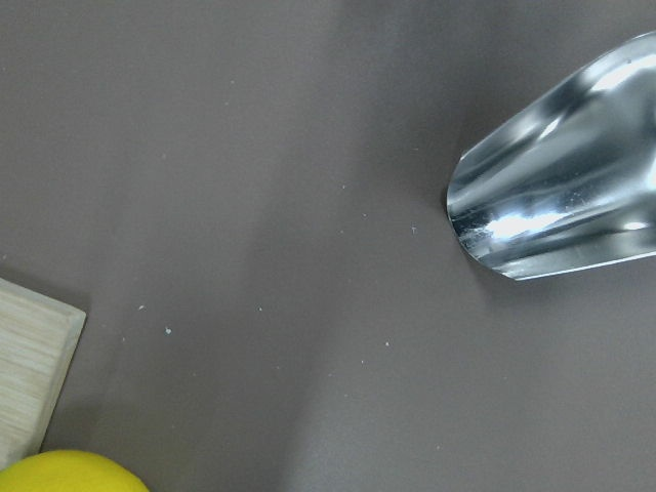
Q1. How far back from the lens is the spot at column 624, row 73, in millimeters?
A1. Roughly 228 mm from the viewpoint.

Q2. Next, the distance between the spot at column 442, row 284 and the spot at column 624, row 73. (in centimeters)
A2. It's about 13.6 cm.

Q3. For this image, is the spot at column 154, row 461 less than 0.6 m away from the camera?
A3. yes

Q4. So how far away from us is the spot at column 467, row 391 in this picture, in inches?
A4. It's roughly 10.1 in from the lens.

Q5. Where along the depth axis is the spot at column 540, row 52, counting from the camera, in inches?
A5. Approximately 10.1 in.

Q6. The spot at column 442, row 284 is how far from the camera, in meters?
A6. Depth: 0.257 m.

